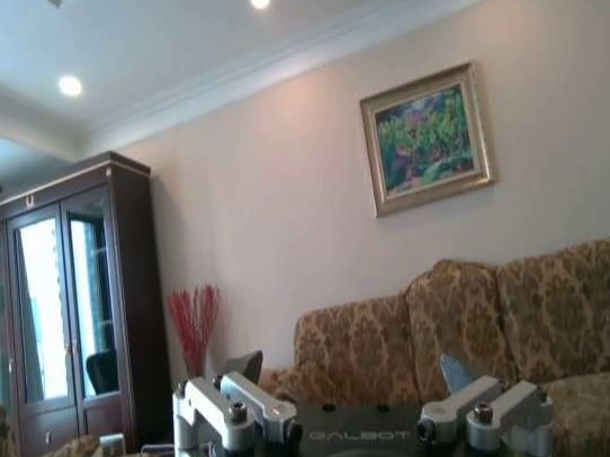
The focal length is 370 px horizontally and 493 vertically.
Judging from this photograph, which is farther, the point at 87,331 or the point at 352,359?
the point at 87,331

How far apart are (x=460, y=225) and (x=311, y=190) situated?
1038 millimetres

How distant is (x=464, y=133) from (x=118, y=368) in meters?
2.610

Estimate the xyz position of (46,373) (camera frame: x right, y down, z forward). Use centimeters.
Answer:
(-187.6, 79.3, 276.4)

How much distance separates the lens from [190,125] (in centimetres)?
301.4

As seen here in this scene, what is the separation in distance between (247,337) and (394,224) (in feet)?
4.007

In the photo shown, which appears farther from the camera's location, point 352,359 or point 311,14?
point 311,14

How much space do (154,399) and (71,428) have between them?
0.558 meters

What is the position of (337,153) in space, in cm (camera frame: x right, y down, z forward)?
(23.6, -40.0, 261.8)

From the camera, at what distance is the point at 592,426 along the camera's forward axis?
1.252 m

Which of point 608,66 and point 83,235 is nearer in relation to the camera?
point 608,66

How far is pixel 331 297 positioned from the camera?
8.313 ft

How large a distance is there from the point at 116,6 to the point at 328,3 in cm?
131.2

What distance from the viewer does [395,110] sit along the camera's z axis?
2498 millimetres

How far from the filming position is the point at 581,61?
2162 mm

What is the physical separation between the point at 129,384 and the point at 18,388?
38.11 inches

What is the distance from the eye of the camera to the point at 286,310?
262.4 centimetres

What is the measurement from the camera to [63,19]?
7.490ft

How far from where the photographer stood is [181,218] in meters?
2.960

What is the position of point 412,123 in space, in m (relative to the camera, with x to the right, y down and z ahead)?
(0.735, -0.536, 2.457)

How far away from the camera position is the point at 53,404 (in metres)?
2.708
